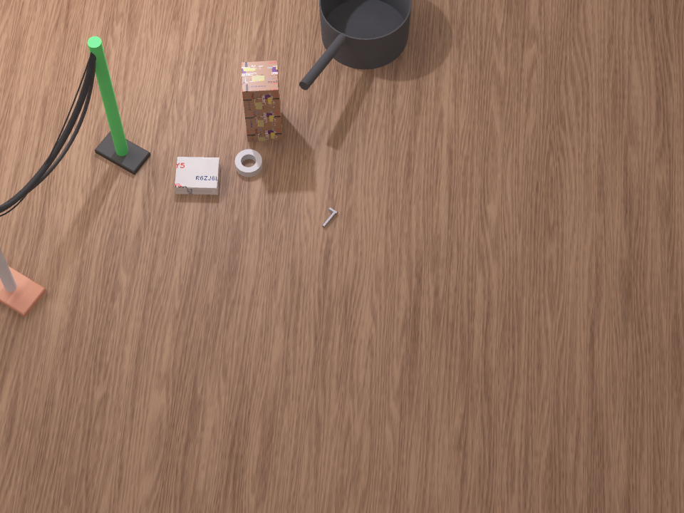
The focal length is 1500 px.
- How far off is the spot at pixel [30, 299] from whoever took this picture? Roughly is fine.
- approximately 303 cm
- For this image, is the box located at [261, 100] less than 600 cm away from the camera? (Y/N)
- Y
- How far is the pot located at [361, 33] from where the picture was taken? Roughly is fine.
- approximately 335 cm
